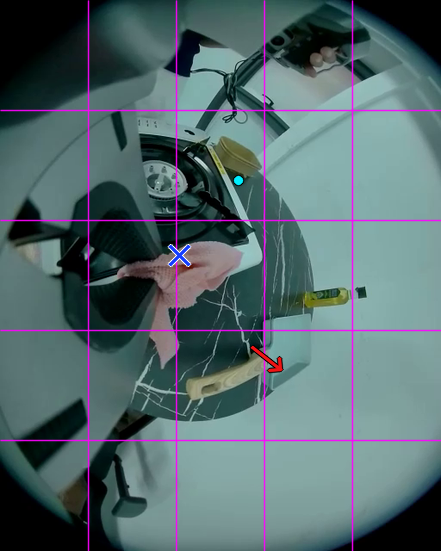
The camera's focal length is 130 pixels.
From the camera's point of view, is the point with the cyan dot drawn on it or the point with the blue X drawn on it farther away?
the point with the cyan dot drawn on it
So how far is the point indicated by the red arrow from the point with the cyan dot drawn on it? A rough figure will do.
57 cm
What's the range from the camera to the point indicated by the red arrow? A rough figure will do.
29 cm
